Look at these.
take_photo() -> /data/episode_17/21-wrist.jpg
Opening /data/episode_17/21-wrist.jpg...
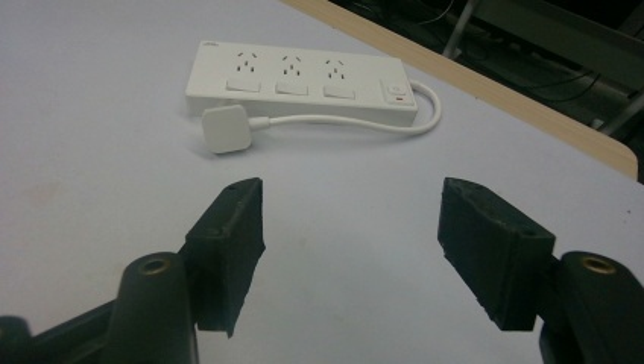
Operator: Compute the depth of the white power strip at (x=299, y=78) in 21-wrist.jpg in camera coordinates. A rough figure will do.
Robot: 32 cm
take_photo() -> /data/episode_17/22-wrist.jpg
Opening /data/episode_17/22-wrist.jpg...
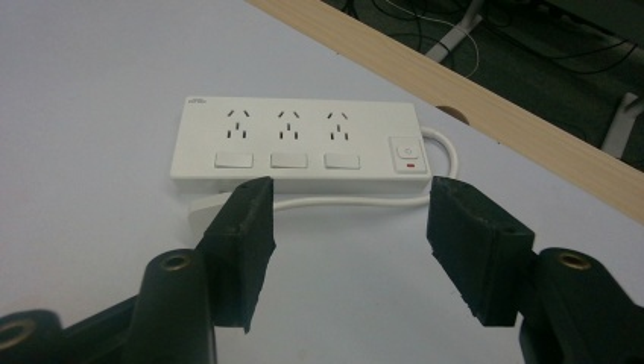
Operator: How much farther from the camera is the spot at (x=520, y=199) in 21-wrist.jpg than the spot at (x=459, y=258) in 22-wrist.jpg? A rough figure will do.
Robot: 21 cm
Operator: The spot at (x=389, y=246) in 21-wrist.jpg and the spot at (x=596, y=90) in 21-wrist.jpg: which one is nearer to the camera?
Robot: the spot at (x=389, y=246) in 21-wrist.jpg
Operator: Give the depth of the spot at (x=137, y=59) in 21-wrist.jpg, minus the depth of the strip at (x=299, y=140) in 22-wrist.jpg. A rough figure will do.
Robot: 6 cm
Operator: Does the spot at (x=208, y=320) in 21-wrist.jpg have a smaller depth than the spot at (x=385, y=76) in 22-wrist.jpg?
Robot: yes
